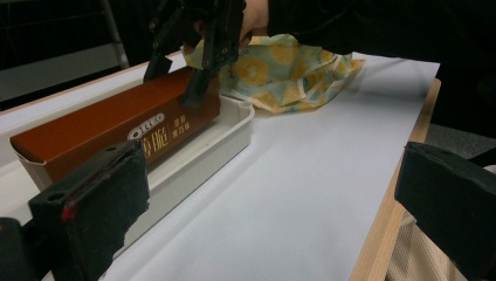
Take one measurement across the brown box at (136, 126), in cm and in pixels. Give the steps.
Actual span ≈ 18.3 cm
Edge pixels: (28, 171), (218, 93)
Span in the image = √((218 − 28)² + (171 − 93)²) = 205 px
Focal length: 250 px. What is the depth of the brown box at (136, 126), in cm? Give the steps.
Distance from the camera = focal length × actual span ÷ span in the image = 250 × 18.3 ÷ 205 = 22.3 cm
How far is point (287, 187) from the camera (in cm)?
23.4
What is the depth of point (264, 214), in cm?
21.0
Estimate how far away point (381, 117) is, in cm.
32.8
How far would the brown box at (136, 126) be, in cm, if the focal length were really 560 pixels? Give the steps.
Distance from the camera = focal length × actual span ÷ span in the image = 560 × 18.3 ÷ 205 = 50.0 cm
